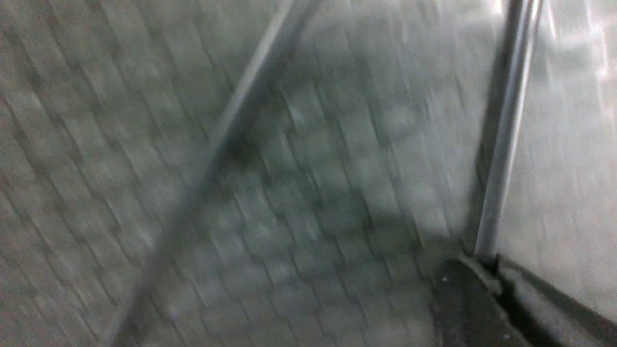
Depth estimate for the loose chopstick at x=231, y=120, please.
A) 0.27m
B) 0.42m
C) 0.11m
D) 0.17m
C
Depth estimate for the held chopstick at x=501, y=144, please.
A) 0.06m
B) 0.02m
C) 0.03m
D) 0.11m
D
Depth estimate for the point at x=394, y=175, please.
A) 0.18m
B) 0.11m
B
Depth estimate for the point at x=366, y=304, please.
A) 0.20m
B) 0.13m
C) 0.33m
B
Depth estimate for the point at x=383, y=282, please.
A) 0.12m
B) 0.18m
A
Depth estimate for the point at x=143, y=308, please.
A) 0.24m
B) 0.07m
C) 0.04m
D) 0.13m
D
